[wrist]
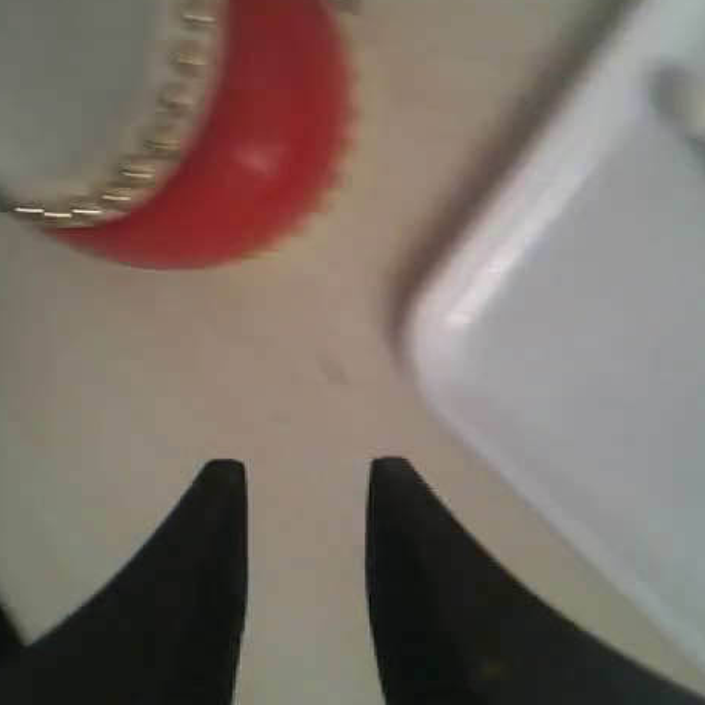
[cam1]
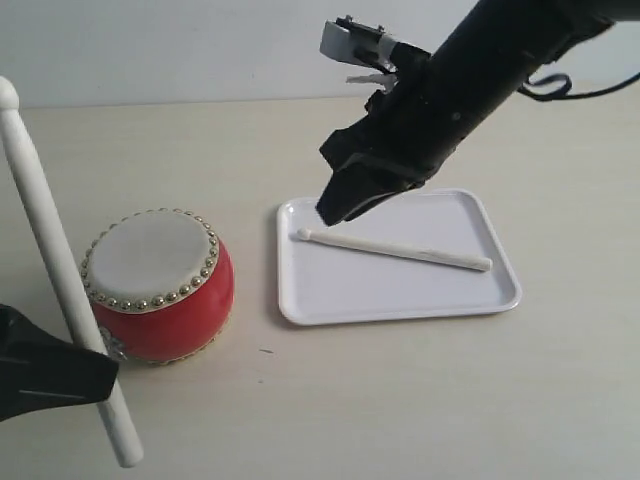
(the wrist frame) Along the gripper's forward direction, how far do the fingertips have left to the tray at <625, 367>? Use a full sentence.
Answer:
The fingertips would draw level with the tray at <625, 367> after a forward move of 120 mm.
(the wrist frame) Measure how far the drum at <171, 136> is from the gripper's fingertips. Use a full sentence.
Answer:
The gap between the jaw tips and the drum at <171, 136> is about 129 mm.
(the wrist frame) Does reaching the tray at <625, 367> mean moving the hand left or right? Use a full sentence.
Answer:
Compared with the jaws, the tray at <625, 367> is off to the right.
